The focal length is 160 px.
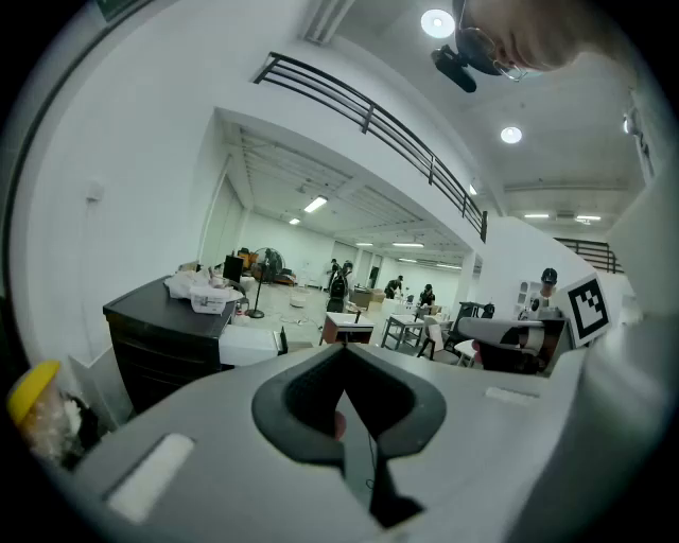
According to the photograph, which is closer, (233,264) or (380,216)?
(233,264)

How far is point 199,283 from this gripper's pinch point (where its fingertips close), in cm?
83.6

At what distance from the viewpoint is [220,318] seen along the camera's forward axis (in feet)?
1.811

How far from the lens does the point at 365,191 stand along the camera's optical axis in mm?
2812

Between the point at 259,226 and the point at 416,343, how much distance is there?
230.17 inches

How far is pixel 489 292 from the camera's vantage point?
11.348 ft

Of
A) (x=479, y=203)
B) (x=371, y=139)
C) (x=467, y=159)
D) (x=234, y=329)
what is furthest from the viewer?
(x=479, y=203)

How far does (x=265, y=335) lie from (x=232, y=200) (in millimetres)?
4229

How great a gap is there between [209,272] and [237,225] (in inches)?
200.56

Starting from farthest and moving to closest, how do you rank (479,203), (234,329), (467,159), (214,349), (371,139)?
(479,203)
(467,159)
(371,139)
(234,329)
(214,349)

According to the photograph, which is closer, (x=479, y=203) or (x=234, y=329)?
(x=234, y=329)

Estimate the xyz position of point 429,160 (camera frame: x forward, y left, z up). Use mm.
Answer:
(2412, -1597, 1965)

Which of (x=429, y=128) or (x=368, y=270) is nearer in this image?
(x=429, y=128)

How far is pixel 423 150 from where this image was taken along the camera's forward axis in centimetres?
235.3

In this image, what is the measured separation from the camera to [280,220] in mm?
5504

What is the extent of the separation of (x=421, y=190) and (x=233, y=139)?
278.1cm

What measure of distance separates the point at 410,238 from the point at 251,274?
18.163 ft

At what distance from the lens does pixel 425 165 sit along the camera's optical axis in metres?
2.361

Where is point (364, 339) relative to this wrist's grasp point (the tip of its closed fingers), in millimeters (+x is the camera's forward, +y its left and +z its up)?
(2053, -314, -978)

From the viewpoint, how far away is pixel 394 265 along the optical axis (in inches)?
223.02

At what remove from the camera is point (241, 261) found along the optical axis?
3.163m

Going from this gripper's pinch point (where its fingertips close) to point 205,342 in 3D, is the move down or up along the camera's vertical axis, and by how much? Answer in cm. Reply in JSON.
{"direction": "down", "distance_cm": 19.6}

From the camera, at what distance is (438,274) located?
5334mm

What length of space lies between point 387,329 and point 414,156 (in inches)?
123.17

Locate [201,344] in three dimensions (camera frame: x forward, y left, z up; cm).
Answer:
(40.9, 47.4, -25.8)

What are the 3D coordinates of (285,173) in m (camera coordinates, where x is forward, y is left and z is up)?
(2.684, 1.051, 1.778)

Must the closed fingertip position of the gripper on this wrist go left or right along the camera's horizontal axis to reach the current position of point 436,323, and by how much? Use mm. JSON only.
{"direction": "right", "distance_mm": 1230}
